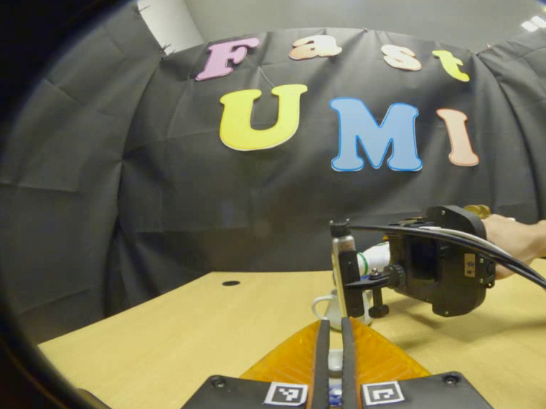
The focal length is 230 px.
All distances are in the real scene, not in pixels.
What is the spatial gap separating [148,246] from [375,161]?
92.9 centimetres

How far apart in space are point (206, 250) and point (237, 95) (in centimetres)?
68.5

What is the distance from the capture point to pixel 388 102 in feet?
2.412

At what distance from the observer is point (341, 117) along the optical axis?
29.85 inches

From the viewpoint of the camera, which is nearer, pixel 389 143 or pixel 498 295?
pixel 498 295

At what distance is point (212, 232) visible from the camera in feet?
2.685

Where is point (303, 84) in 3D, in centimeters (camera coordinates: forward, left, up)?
(80.2, -8.6, 54.3)

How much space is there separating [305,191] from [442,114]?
68.4 centimetres

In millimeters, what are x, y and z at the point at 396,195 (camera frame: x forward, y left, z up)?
(727, -424, 43)

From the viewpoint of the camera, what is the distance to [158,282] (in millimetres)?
823

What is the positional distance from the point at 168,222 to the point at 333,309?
706 millimetres

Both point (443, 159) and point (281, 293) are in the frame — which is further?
point (443, 159)

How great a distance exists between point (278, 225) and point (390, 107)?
65.9cm

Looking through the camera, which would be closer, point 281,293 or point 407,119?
point 281,293

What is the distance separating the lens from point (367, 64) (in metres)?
0.760

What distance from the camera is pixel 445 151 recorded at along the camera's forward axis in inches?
27.36

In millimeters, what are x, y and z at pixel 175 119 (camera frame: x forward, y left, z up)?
(846, 430, 393)

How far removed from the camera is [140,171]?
32.61 inches

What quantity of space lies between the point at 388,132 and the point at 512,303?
73.4 centimetres

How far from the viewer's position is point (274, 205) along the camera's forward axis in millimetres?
792

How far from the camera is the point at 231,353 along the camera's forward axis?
28.6cm
